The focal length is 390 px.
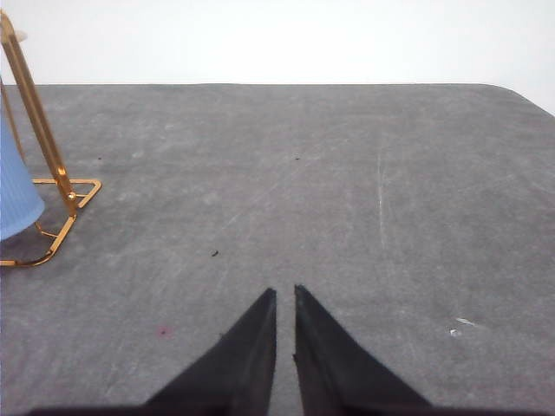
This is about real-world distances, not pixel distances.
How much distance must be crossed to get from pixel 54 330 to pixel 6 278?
75mm

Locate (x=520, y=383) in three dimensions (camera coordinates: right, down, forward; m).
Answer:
(0.133, 0.100, 0.222)

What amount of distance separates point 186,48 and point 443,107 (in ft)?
1.405

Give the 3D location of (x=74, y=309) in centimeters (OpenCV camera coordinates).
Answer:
(-14.1, 6.9, 26.5)

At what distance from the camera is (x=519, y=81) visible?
2.260 feet

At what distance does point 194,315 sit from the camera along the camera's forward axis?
26.2 cm

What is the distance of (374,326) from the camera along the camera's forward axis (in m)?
0.255

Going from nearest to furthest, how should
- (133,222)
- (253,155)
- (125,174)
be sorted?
1. (133,222)
2. (125,174)
3. (253,155)

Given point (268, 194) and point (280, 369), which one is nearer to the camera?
point (280, 369)

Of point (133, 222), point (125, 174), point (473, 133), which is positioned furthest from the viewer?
point (473, 133)

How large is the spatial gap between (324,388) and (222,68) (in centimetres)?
67.5

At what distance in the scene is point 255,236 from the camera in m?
0.332

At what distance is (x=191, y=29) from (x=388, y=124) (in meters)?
0.360

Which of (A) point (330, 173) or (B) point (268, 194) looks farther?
(A) point (330, 173)

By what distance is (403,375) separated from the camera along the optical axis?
0.742ft

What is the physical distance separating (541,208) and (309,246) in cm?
22.9

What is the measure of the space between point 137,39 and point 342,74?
0.349m

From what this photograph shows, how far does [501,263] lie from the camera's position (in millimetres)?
306

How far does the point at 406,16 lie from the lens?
63.4 centimetres

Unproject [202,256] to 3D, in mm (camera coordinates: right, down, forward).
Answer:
(-66, 39, 311)

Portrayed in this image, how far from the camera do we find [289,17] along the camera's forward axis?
636 mm

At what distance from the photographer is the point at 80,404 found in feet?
0.690

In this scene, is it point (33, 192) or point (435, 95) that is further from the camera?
point (435, 95)
